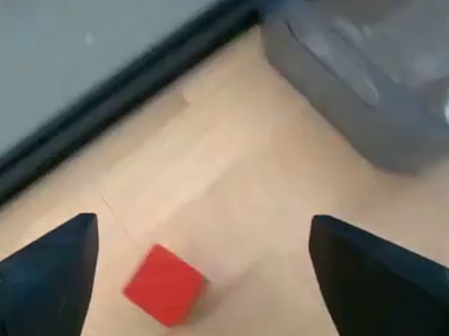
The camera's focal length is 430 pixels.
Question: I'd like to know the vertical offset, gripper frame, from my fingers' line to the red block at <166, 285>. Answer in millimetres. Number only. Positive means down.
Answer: 64

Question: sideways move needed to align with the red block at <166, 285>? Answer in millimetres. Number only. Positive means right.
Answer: -10

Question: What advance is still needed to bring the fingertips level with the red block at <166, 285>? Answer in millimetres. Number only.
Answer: 69

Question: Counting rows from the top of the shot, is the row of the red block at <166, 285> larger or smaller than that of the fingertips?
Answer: larger

